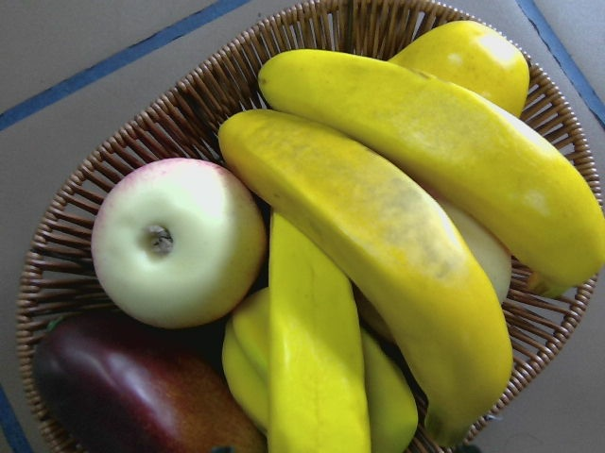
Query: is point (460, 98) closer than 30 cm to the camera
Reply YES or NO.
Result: YES
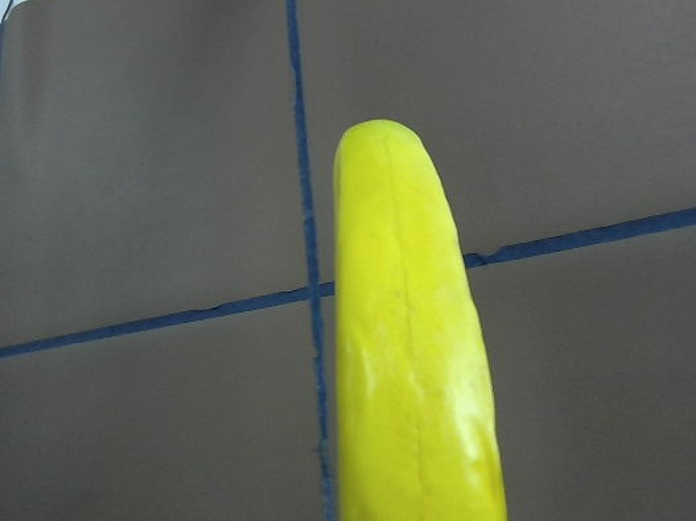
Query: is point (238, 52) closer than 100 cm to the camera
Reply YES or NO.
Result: YES
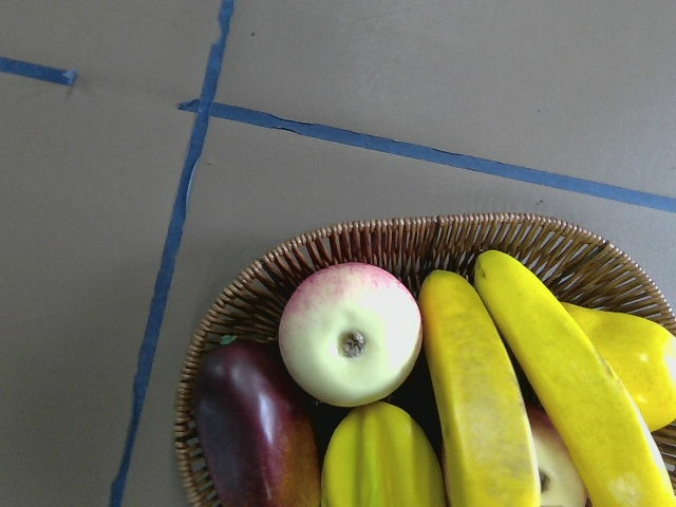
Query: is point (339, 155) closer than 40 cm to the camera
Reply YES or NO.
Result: YES
